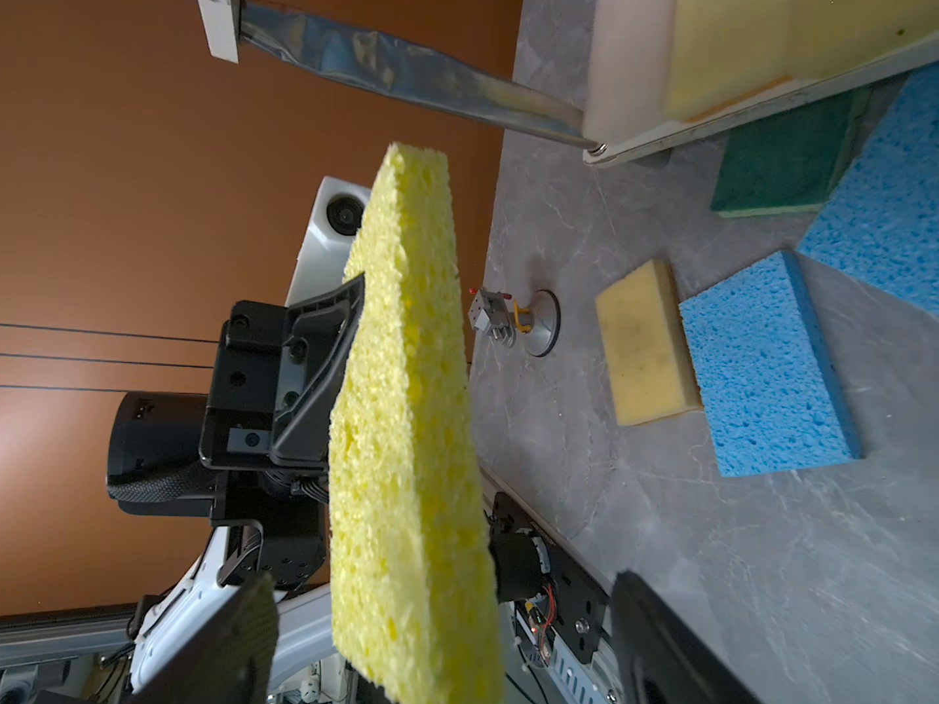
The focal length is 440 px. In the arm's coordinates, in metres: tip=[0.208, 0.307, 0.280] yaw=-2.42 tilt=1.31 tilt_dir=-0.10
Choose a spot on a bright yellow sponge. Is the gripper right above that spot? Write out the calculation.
Bright yellow sponge: at (411, 561)
Spot straight below the gripper: (437, 594)
Offset right in the image ≈ 0.005 m (measured in the arm's xy plane; from this camera angle, the point appears left of the landing spot)
Offset up in the image ≈ 0.007 m
Image right, in the arm's axes = (cos(yaw), sin(yaw)) = (cos(-2.42), sin(-2.42)) = (-0.751, -0.661)
Image up, in the arm's axes = (-sin(yaw), cos(yaw)) = (0.661, -0.751)
Move = offset right × image right + offset up × image up = 0.005 × (-0.751, -0.661) + 0.007 × (0.661, -0.751) = (0.001, -0.009) m
Target = tip + move = (0.208, 0.307) + (0.001, -0.009) = (0.209, 0.298) m
Distance to move = √(0.001² + (-0.009)²) = 0.009 m
Lined up (within 0.02 m)? 0.009 < 0.02, so yes
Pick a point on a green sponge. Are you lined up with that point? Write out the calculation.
Green sponge: at (786, 157)
Spot straight below the gripper: (437, 594)
Offset right in the image ≈ -0.030 m (measured in the arm's xy plane; from this camera angle, the point appears right of the landing spot)
Offset up in the image ≈ 0.202 m
Image right, in the arm's axes = (cos(yaw), sin(yaw)) = (cos(-2.42), sin(-2.42)) = (-0.751, -0.661)
Image up, in the arm's axes = (-sin(yaw), cos(yaw)) = (0.661, -0.751)
Move = offset right × image right + offset up × image up = -0.030 × (-0.751, -0.661) + 0.202 × (0.661, -0.751) = (0.156, -0.132) m
Target = tip + move = (0.208, 0.307) + (0.156, -0.132) = (0.364, 0.175) m
Distance to move = √(0.156² + (-0.132)²) = 0.204 m
Lined up (within 0.02 m)? 0.204 ≥ 0.02, so no
